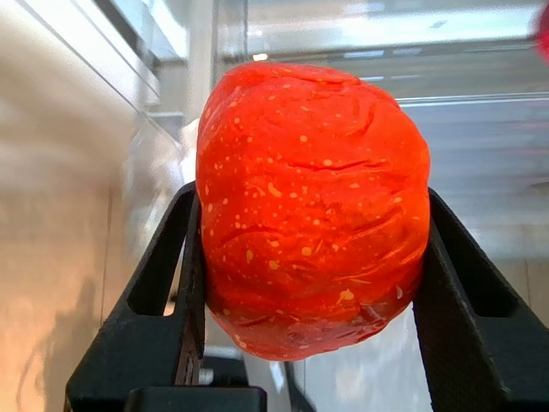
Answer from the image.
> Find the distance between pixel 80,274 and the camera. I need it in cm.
130 cm
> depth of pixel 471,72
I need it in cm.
45 cm
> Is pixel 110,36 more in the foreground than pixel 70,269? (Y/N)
Y
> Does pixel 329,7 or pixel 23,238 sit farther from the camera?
Pixel 23,238
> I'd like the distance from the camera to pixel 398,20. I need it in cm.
43 cm
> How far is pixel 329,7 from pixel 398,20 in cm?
7 cm
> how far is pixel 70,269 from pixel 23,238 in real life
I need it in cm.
21 cm
